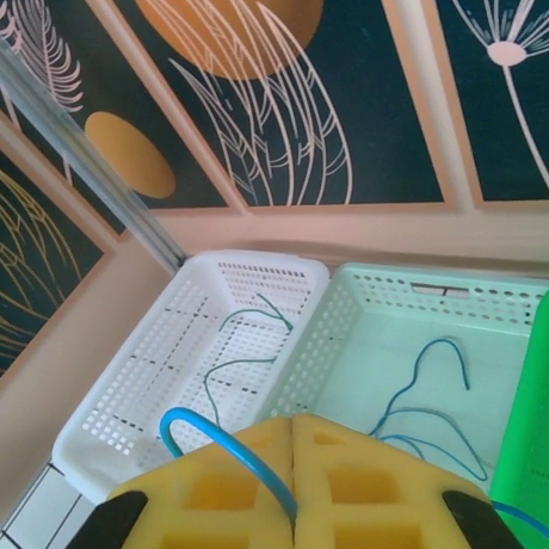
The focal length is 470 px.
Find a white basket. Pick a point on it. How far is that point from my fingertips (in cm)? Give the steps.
Where the fingertips would meet: pixel (293, 441), depth ≈ 9.3 cm
White basket: pixel (109, 442), depth ≈ 62.2 cm
Forward = object depth - fingertip depth = 62.2 - 9.3 = 52.9 cm
Right of the fingertips ≈ -23.2 cm
Down from the fingertips ≈ 19.7 cm
Distance = √(forward² + right² + down²) = √(52.9² + (-23.2)² + 19.7²) = 61.0 cm
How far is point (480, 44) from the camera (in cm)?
39.1
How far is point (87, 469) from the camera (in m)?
0.552
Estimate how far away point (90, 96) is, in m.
0.696
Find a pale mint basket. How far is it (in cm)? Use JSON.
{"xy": [376, 315], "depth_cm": 61.7}
